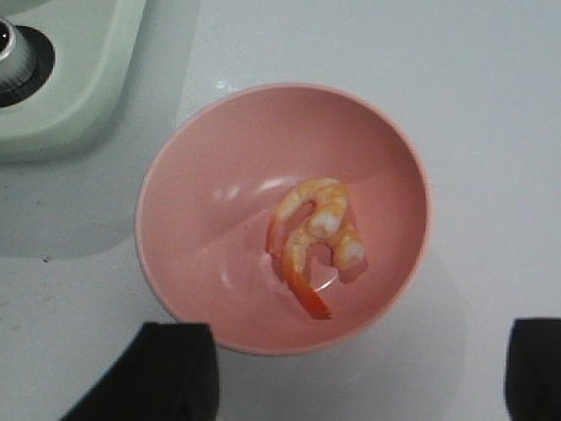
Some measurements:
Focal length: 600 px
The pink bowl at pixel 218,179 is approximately 134 mm in width.
